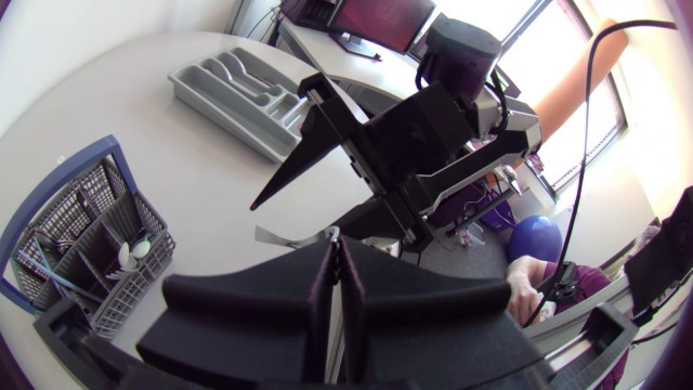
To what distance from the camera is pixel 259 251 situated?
1.258ft

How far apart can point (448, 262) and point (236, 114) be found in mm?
1820

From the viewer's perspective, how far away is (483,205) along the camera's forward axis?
2.003 m

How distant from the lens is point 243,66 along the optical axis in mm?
608

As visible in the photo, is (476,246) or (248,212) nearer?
(248,212)

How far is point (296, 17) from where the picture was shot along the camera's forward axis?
3.615 feet

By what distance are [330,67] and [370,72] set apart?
0.314 metres

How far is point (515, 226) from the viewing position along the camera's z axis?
2.329 m

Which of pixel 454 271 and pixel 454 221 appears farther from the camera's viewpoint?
pixel 454 221

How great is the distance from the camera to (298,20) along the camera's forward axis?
1.114 meters

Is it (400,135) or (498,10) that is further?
(498,10)

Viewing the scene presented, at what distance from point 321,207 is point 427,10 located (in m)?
1.472

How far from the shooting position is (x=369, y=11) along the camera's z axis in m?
1.065

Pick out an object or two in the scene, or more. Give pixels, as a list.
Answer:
- grey organizer [239,92]

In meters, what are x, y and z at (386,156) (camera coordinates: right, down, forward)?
(0.035, -0.014, 0.169)

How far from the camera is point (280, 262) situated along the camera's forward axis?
0.067m

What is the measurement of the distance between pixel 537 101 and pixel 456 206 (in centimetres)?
154.0

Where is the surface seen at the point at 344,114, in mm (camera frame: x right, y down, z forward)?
(6, -45, 171)
